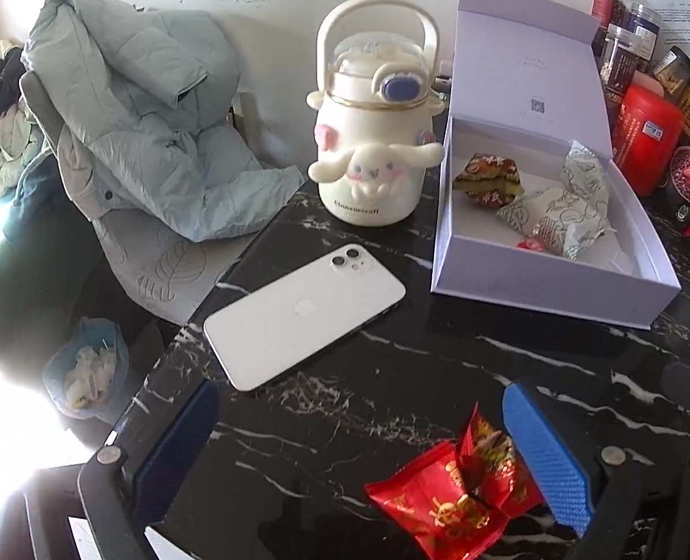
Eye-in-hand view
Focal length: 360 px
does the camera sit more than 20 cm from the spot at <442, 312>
yes
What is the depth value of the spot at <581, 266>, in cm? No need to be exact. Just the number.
22
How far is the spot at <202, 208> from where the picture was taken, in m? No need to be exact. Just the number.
0.69
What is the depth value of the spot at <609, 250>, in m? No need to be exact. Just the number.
0.31
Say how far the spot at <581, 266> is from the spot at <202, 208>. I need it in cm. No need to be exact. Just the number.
68
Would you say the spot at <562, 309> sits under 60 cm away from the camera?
yes
